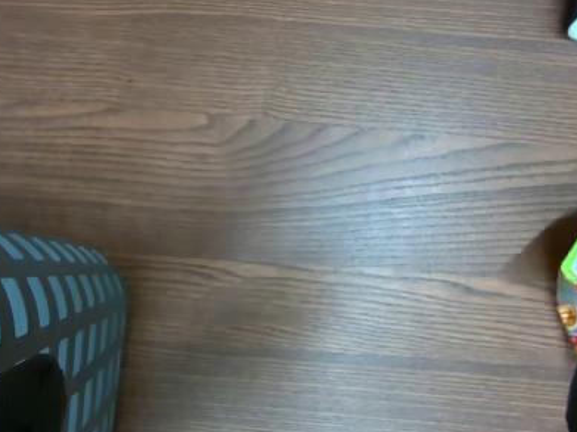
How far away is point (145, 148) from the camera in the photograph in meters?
0.407

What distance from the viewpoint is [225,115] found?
1.343ft

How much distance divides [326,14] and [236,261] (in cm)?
22.8

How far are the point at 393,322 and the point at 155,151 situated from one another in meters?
0.249

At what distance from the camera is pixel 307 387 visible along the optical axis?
40.6 cm

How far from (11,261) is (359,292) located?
27.8 cm

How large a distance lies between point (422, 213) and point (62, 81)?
324 millimetres

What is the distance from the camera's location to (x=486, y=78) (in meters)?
0.416

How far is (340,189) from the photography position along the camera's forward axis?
1.346 feet

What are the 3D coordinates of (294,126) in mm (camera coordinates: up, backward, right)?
(77, -411, 6)

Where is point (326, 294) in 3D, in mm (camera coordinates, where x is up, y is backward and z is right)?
(-66, -408, 33)

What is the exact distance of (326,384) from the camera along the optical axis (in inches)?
16.00

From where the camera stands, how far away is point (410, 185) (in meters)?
0.412

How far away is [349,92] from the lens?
16.24 inches

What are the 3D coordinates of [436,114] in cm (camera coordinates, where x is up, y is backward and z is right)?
(8.9, -41.4, 13.0)

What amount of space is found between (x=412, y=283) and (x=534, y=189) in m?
0.139

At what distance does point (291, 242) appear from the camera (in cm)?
40.8

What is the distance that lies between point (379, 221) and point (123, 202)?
0.712ft
